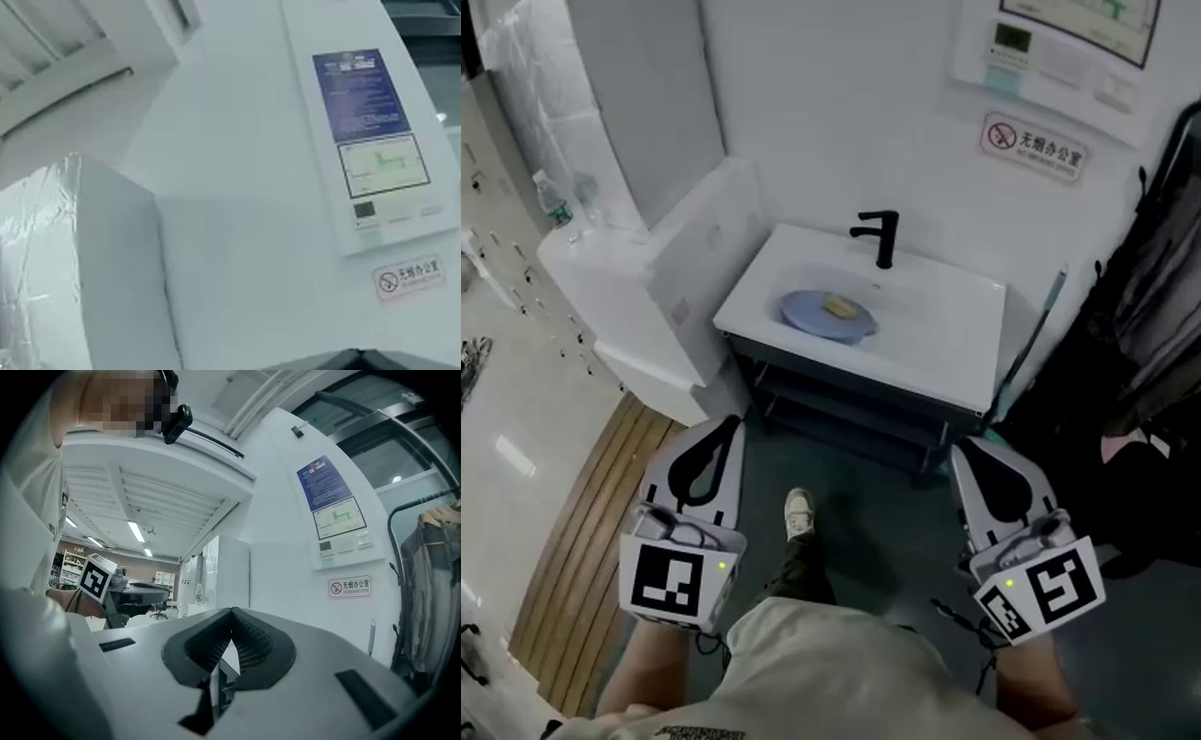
Operator: Depth reading at the point at (218, 257)? (in millimetres) Digits only.
Robot: 899
Operator: How far off is the point at (251, 55) from the point at (296, 165)? (in millimetres) Digits only.
Robot: 592
Operator: What's the straight distance from the point at (394, 319) over to the point at (193, 18)? (in millimetres) Digits only.
Robot: 1631
Operator: Given the point at (329, 41) and the point at (296, 165), return the one closer to the camera.
Robot: point at (296, 165)
Operator: For this image, determine the depth of the point at (394, 319). (in millimetres) Digits only.
Robot: 638
Operator: What's the camera's distance to the point at (251, 55)? (in millimetres) Digits only.
Robot: 1194
